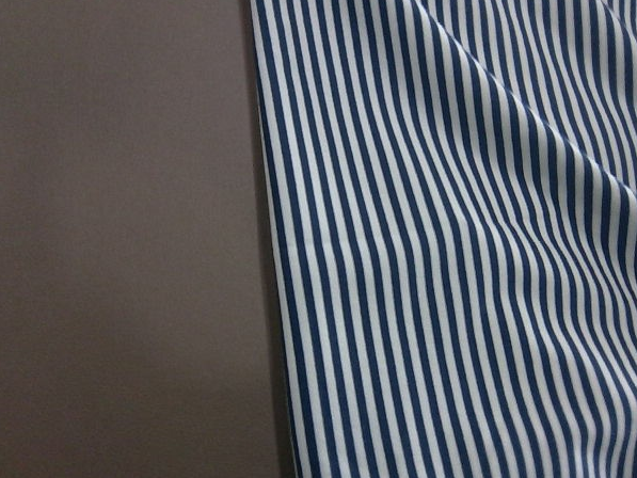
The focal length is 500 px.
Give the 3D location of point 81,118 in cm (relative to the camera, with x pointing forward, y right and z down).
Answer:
(17.1, -8.1, -4.1)

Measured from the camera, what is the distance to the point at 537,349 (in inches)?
8.06

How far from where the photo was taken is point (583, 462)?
19.9 centimetres

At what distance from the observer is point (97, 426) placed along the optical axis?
0.500ft

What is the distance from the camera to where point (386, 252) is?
0.197 metres

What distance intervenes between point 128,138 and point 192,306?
0.206 ft

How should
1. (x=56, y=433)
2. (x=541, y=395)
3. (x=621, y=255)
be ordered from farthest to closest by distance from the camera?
(x=621, y=255) → (x=541, y=395) → (x=56, y=433)

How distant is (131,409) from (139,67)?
0.118 metres

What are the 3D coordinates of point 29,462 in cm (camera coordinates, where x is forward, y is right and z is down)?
(14.7, -8.6, 6.7)

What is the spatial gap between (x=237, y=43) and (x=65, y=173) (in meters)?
0.080

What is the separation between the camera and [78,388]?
15.4 centimetres

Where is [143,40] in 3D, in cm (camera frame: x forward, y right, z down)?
(18.4, -6.4, -7.3)

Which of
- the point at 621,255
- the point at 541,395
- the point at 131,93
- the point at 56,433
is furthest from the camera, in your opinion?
the point at 621,255

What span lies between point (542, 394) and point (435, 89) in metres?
0.137

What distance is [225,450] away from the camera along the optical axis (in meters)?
0.159

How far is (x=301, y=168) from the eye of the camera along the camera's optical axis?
0.635ft

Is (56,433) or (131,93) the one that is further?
(131,93)

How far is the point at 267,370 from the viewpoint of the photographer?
0.167 m

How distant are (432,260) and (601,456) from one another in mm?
106

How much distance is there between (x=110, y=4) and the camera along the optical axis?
0.184 m

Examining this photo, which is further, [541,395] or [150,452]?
[541,395]

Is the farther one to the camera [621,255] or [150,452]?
[621,255]
